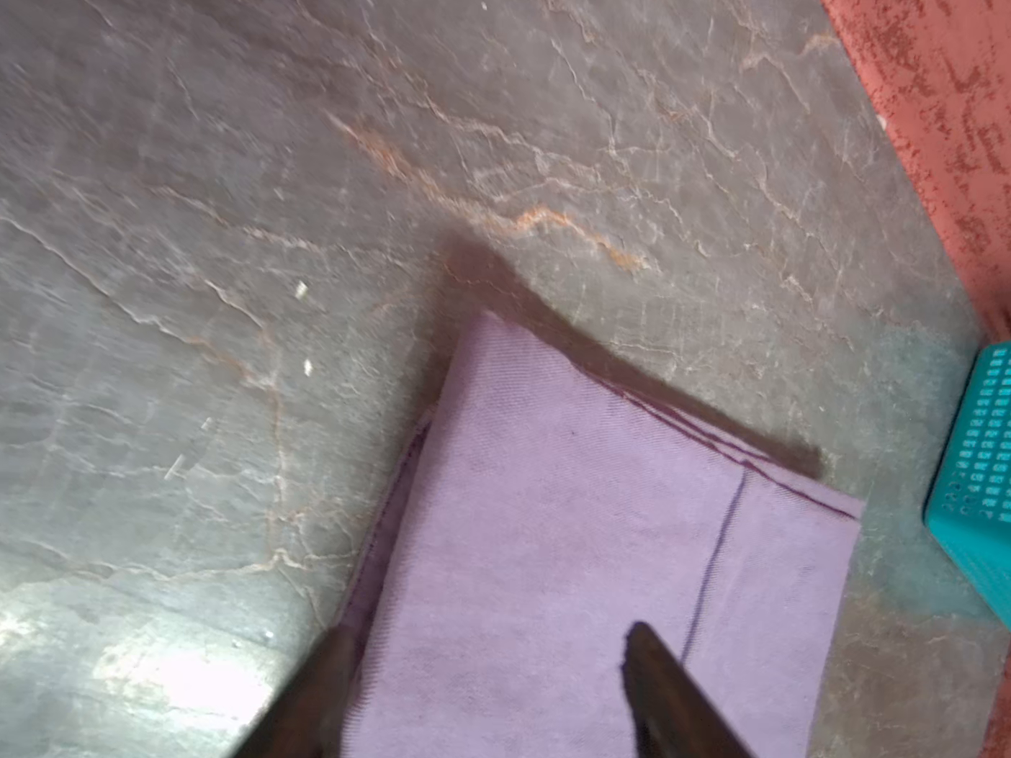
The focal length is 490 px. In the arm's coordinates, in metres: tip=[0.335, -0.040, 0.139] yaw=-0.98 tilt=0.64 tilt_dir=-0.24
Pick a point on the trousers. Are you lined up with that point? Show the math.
Trousers: at (550, 544)
Where the gripper would land if lowered vertically: (344, 486)
Offset right in the picture ≈ 0.085 m
Offset up in the picture ≈ -0.029 m
Picture right, in the arm's axes = (cos(yaw), sin(yaw)) = (cos(-0.98), sin(-0.98)) = (0.557, -0.830)
Picture up, in the arm's axes = (-sin(yaw), cos(yaw)) = (0.830, 0.557)
Move = offset right × picture right + offset up × picture up = 0.085 × (0.557, -0.830) + (-0.029) × (0.830, 0.557) = (0.023, -0.087) m
New position = tip + move = (0.335, -0.040) + (0.023, -0.087) = (0.358, -0.127) m
Length of the move = √(0.023² + (-0.087)²) = 0.090 m
Lined up (within 0.02 m)? 0.090 ≥ 0.02, so no
